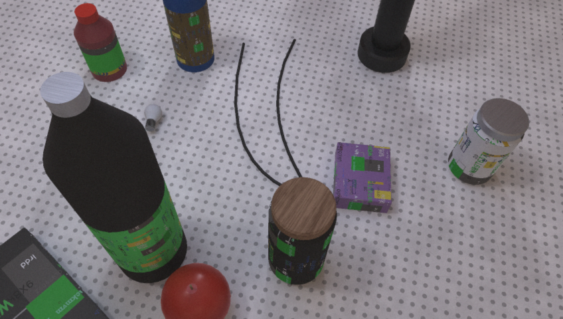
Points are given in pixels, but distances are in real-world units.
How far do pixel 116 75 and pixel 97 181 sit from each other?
0.415 m

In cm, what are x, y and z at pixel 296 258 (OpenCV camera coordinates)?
(1.6, 10.5, 49.3)

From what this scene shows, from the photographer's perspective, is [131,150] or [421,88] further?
[421,88]

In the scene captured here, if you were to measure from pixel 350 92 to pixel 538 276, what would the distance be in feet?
1.210

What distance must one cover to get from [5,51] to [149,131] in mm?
311

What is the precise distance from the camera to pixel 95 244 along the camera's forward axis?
1.956 ft

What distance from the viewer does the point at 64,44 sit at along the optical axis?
78.6 centimetres

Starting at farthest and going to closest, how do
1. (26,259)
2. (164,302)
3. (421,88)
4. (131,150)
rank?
(421,88) → (26,259) → (164,302) → (131,150)

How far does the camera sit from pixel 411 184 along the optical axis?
0.656 m

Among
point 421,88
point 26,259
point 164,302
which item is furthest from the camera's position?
point 421,88

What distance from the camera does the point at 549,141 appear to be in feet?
2.305

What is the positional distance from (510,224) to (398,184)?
156 millimetres

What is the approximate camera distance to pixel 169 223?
1.637ft

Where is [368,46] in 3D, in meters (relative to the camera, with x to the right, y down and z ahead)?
(0.141, -0.182, 0.752)

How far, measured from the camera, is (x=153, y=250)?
1.642ft

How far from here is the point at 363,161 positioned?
639 mm

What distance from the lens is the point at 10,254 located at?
1.837 ft

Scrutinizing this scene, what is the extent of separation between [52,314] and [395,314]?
397 mm

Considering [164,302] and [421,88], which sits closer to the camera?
[164,302]

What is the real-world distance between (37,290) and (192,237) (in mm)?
186

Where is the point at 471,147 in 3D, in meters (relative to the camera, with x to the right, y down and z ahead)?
(0.246, -0.015, 0.603)

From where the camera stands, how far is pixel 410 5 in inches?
26.68
